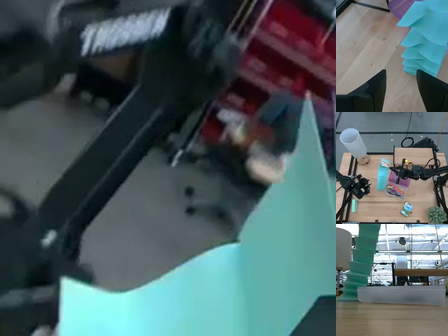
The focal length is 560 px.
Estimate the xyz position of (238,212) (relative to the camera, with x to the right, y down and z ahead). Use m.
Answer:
(0.462, 0.286, 3.627)

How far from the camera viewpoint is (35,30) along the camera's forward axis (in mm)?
361

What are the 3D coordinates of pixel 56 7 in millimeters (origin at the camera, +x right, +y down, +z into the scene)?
(-67, -101, 390)

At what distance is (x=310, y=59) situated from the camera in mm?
4361

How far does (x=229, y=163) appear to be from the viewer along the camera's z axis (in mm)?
3326

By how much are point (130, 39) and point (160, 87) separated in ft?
0.26

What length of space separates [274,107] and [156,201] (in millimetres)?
943

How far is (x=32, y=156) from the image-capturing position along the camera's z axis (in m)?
3.48

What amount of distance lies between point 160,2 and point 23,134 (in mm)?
3367

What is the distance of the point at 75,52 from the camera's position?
410 mm

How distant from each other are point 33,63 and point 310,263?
285 millimetres

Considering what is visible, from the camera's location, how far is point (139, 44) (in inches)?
18.82

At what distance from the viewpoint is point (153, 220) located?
336.7 cm

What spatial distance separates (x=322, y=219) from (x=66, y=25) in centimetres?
31.8

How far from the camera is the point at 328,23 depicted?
14.320 ft

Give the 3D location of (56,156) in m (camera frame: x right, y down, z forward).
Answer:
(-0.652, -0.059, 3.660)

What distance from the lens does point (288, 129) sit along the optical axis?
3.21 m
